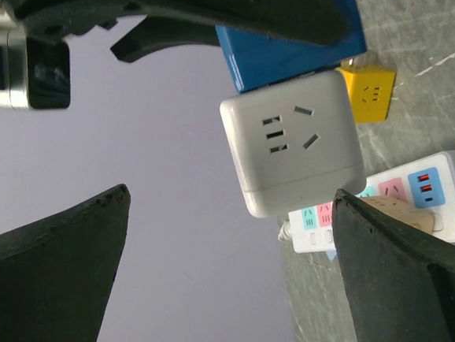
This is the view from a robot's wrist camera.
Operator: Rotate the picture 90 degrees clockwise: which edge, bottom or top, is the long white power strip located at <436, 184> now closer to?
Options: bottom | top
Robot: bottom
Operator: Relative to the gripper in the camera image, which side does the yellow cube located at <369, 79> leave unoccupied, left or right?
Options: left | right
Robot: left
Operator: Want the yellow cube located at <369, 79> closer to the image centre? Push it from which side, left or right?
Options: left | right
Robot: right
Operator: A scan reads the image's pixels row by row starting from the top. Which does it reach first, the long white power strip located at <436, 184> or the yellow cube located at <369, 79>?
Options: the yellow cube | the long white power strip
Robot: the yellow cube
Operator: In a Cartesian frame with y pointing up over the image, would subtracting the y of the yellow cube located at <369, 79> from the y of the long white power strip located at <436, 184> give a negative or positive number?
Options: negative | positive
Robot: negative
